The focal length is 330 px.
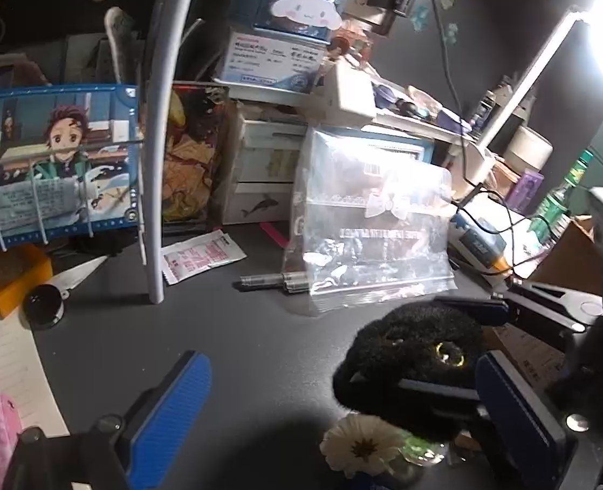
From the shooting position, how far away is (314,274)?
0.988ft

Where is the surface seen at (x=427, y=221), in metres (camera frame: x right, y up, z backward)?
(0.157, 0.030, -0.390)

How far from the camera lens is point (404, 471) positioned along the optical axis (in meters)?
0.20

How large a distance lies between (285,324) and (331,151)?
0.17m

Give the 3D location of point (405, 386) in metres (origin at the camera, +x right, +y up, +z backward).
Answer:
(0.049, -0.069, -0.144)

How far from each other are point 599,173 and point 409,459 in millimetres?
1545

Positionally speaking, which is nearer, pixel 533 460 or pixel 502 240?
pixel 533 460

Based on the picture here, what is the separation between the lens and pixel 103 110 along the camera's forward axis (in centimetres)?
20.1

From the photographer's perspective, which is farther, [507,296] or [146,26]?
[146,26]

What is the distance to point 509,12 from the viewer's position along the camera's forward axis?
1.458 feet

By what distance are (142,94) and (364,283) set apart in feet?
0.92

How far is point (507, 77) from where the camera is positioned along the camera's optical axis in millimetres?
562

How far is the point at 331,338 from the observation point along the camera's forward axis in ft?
0.95

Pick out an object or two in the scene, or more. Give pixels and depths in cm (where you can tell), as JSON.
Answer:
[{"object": "black cat plush", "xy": [416, 358], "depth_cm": 15.8}, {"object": "white rack pole", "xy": [157, 196], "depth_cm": 20.1}, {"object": "white flower clip", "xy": [362, 450], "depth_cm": 18.8}, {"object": "clear plastic bag", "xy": [372, 229]}]

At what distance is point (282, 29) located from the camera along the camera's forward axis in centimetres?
25.6

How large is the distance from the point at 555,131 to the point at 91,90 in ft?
2.67

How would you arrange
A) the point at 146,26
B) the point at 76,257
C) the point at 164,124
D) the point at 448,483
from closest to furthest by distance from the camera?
the point at 164,124
the point at 448,483
the point at 76,257
the point at 146,26

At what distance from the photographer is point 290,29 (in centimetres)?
25.7
